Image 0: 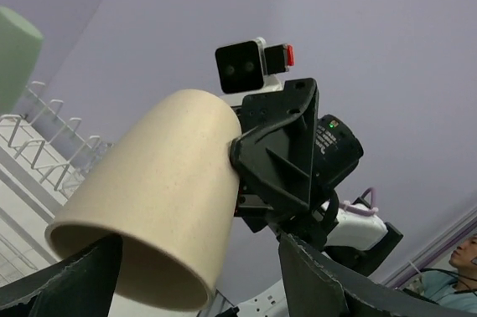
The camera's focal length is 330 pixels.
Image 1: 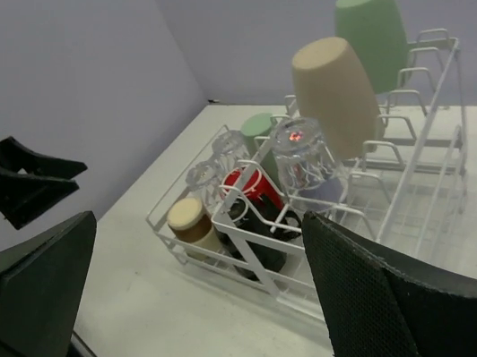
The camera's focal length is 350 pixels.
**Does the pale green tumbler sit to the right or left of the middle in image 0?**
left

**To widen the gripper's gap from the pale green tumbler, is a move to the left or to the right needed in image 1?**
left

